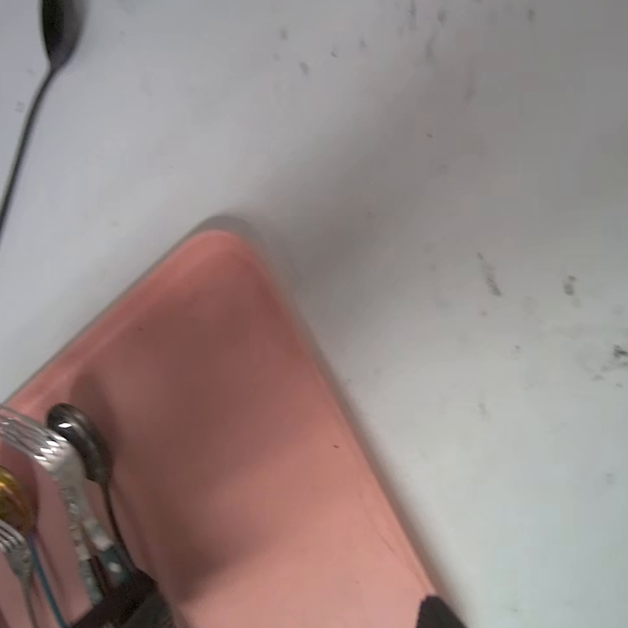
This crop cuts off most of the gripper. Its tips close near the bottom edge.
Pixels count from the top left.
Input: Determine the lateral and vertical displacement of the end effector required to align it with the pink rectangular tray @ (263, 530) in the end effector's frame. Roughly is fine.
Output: 2 centimetres to the left, 10 centimetres down.
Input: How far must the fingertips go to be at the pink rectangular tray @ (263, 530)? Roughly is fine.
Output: 16 centimetres.
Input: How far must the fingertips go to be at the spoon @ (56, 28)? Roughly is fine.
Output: 38 centimetres.
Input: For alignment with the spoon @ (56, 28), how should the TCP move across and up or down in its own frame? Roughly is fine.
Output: 17 centimetres to the left, 15 centimetres up.
